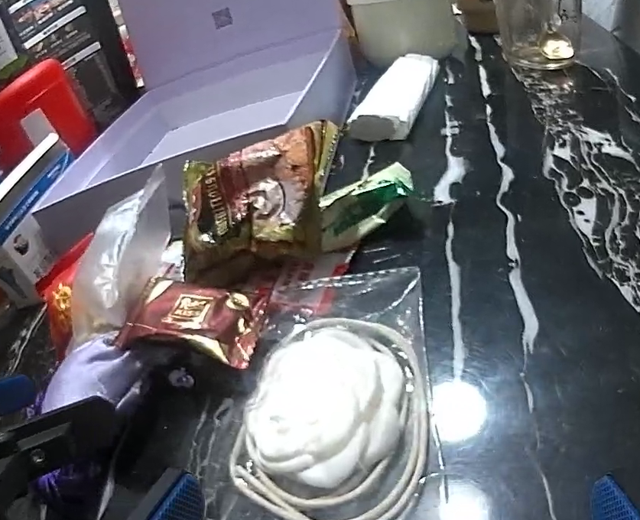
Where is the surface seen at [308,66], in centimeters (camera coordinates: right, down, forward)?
(-1.7, -19.0, 43.8)

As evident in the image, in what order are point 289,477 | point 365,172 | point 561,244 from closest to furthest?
1. point 289,477
2. point 561,244
3. point 365,172

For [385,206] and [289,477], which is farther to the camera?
[385,206]

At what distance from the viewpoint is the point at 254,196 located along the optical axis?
0.217 meters

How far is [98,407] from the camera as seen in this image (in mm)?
149

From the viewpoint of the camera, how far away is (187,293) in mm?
210

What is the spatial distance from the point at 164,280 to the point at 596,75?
371 mm

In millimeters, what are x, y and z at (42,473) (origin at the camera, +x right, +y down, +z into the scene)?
(-89, 60, 116)

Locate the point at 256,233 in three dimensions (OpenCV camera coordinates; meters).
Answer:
(-0.029, -0.012, 0.212)

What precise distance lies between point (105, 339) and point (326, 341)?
104mm

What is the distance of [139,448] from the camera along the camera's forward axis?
7.44 inches

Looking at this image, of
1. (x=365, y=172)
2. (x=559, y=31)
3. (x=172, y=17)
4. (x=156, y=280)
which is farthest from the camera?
(x=172, y=17)

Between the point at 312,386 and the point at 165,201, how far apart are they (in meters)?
0.141

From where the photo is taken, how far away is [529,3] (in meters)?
0.324

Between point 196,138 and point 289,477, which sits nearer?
point 289,477

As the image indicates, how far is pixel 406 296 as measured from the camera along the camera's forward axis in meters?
0.202

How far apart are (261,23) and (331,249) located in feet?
0.980

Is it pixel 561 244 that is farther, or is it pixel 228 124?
pixel 228 124

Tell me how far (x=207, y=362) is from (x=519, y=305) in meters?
0.142

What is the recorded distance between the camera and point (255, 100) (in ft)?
1.532

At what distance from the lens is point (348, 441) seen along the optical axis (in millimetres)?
144

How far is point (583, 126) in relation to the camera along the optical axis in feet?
0.900

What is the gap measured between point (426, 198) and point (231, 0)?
12.14 inches
